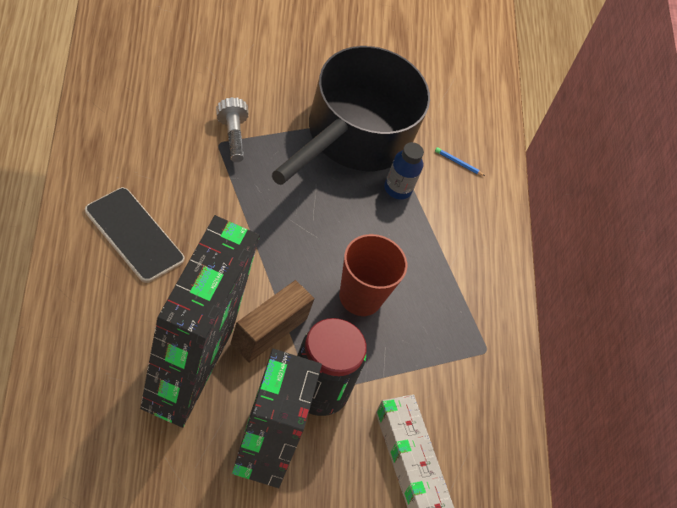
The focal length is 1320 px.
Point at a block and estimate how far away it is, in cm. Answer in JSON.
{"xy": [272, 321], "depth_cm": 174.2}
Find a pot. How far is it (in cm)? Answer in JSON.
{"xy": [366, 103], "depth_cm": 206.2}
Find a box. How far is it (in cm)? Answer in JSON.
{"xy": [198, 320], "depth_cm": 151.6}
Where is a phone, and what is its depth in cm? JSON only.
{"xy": [134, 234], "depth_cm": 183.2}
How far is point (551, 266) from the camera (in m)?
2.55
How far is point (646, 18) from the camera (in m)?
2.24
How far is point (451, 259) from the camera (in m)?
1.93
